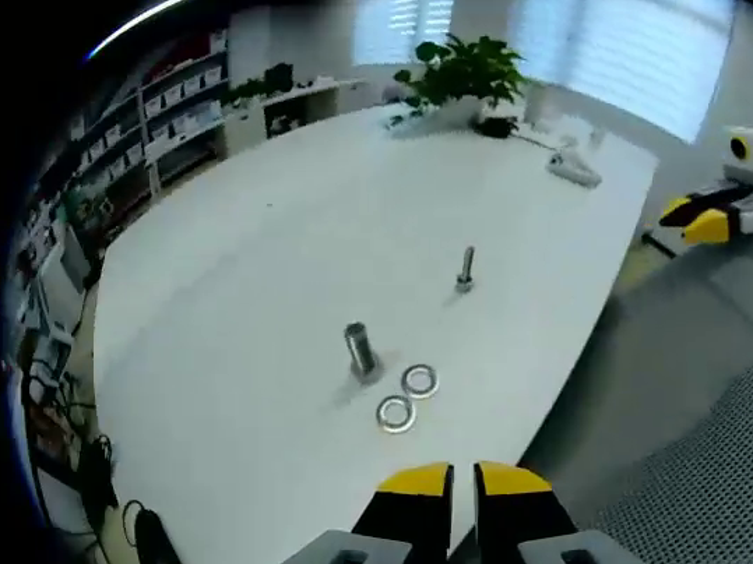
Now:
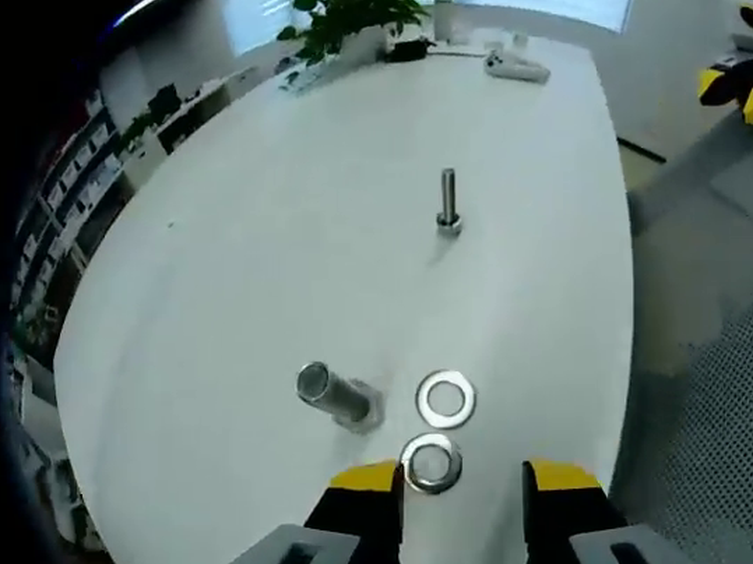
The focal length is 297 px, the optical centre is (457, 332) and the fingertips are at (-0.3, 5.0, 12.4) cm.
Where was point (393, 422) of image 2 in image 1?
[383, 383]
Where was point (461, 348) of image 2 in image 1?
[443, 358]
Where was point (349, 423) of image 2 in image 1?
[361, 371]
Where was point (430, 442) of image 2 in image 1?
[400, 402]
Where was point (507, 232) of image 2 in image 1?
[501, 299]
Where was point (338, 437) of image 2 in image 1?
[347, 380]
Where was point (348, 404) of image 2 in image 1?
[364, 358]
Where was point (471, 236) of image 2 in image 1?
[476, 295]
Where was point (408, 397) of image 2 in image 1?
[398, 373]
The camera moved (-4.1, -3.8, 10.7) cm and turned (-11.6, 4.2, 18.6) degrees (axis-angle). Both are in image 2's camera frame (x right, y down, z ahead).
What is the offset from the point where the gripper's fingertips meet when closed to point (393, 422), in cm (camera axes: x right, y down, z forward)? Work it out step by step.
Same point in image 1: (383, 383)
Lens distortion: small
Without the rotation = (383, 383) rotated by (11.6, -4.2, -18.6) degrees = (372, 348)
Shift in y = 348 − 422 = -74 px
Pixels from centre = 348 − 332 = 16 px
Depth = (focal length × move down − pixels from centre × move ahead) / shift = (297 × (-3.8) − 16 × 10.7) / (-74) = (-1128.6 − 171.2) / (-74) = -1299.8 / (-74) = 17.6 cm
Right of the camera ≈ -4.0 cm
Down from the camera ≈ 5.6 cm
From the fingertips = (right, down, depth) − fingertips = (-4.0, 5.6, 17.6) − (-0.3, 5.0, 12.4) = (-3.7, 0.6, 5.2) cm
Between the fingers? no
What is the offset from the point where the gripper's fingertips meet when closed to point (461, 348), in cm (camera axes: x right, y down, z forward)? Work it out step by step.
Same point in image 1: (443, 358)
Lens distortion: small
Without the rotation = (443, 358) rotated by (11.6, -4.2, -18.6) degrees = (421, 305)
Shift in y = 305 − 348 = -43 px
Pixels from centre = 305 − 332 = -27 px
Depth = (focal length × move down − pixels from centre × move ahead) / shift = (297 × (-3.8) − (-27) × 10.7) / (-43) = (-1128.6 − (-288.9)) / (-43) = -839.7 / (-43) = 19.5 cm
Right of the camera = (x − centre x) × depth / focal length = (461 − 457) × 19.5 / 297 = 0.3 cm
Down from the camera = (y − centre y) × depth / focal length = (348 − 332) × 19.5 / 297 = 1.1 cm
From the fingertips = (right, down, depth) − fingertips = (0.3, 1.1, 19.5) − (-0.3, 5.0, 12.4) = (0.6, -3.9, 7.1) cm
Between the fingers? no
